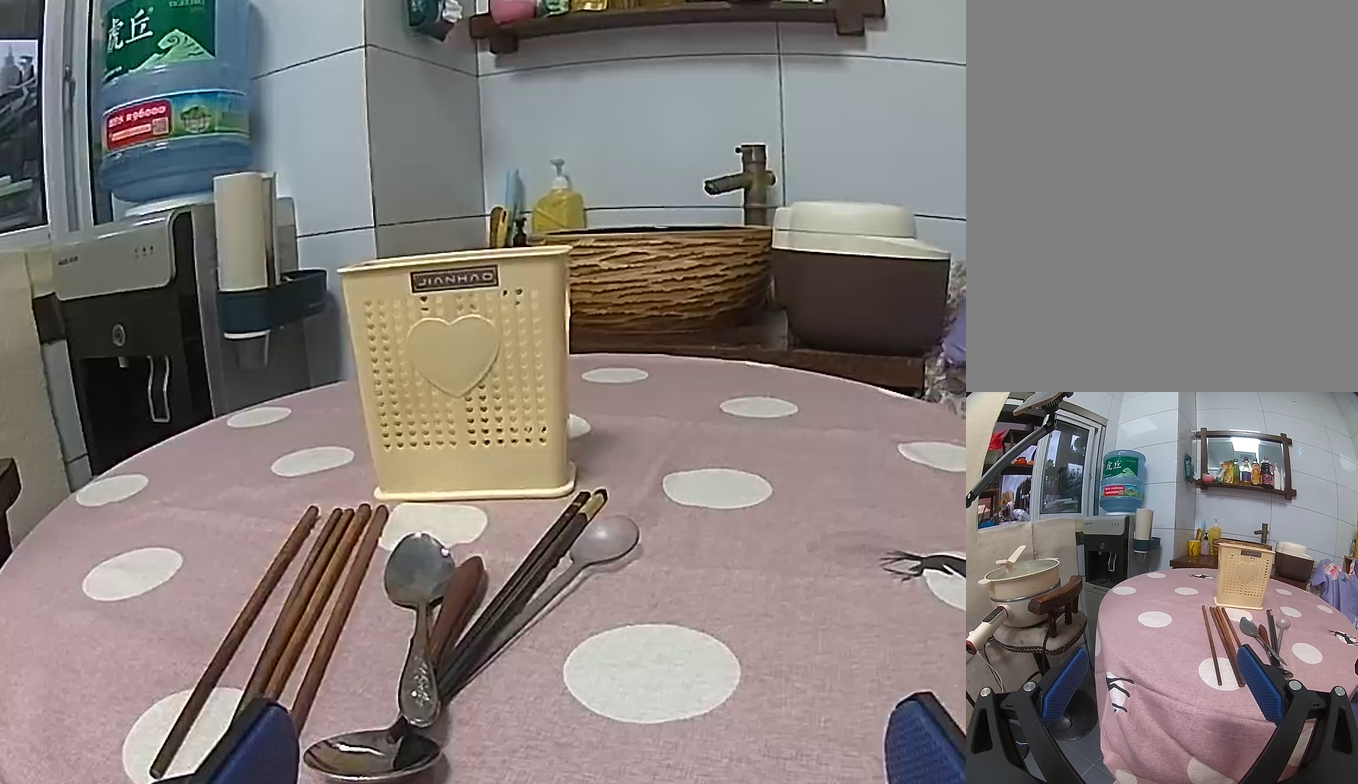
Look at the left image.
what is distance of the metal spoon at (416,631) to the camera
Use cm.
29.9 cm
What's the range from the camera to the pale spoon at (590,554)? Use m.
0.364 m
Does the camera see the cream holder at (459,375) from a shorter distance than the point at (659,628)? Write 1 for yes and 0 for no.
0
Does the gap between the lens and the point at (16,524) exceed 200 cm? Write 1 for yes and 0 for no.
0
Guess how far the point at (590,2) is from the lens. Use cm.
119.1 cm
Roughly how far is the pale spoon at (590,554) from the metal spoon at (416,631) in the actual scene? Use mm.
108 mm
